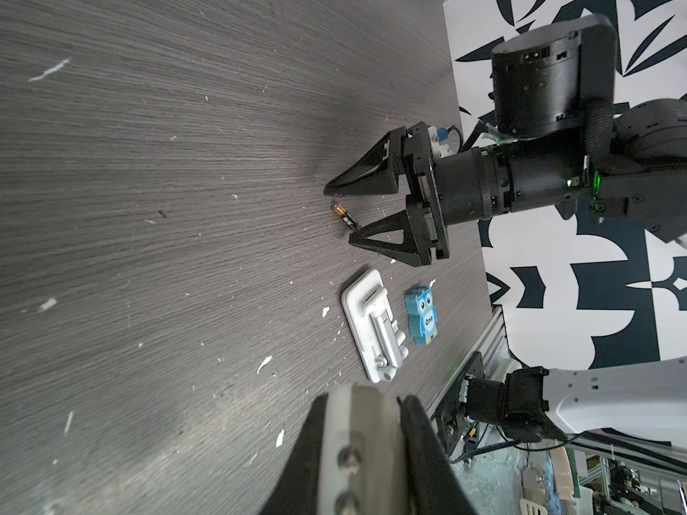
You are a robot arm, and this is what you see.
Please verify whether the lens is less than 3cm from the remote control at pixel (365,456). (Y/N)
N.

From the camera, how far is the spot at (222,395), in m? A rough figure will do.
Approximately 0.22m.

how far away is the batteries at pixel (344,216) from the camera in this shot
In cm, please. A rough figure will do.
Approximately 33cm.

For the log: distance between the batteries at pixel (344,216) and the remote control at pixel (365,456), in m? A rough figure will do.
Approximately 0.27m.

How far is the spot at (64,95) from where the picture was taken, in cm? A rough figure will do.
Approximately 17cm.

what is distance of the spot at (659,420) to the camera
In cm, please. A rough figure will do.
Approximately 32cm.

